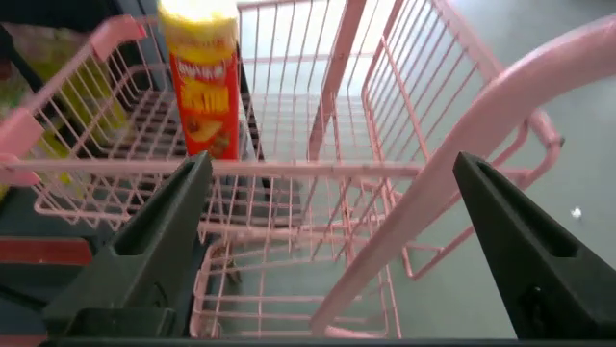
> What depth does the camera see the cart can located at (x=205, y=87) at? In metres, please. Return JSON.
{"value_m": 0.318}
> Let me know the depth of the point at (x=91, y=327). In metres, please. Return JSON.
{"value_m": 0.061}
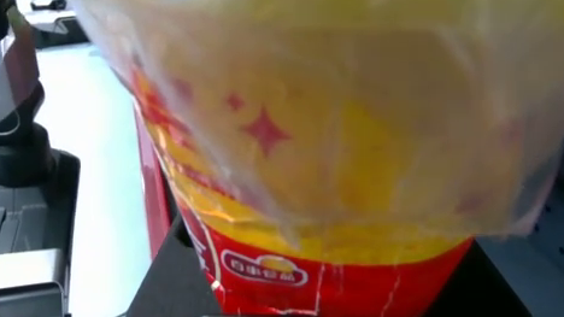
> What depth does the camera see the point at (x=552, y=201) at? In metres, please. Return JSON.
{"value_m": 0.329}
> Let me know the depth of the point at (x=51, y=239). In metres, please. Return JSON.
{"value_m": 0.492}
